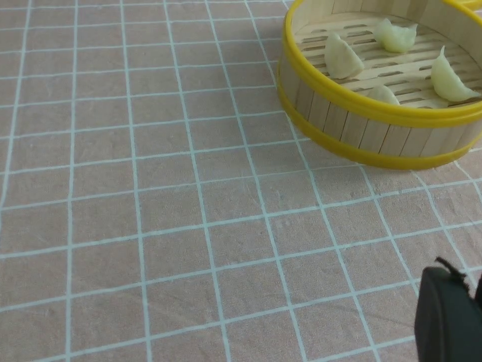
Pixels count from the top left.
Edge to edge, the dumpling at (x=345, y=66) spans 0.029 m.
From the viewpoint of this photo, the dumpling at (x=345, y=66) is 0.428 m away.
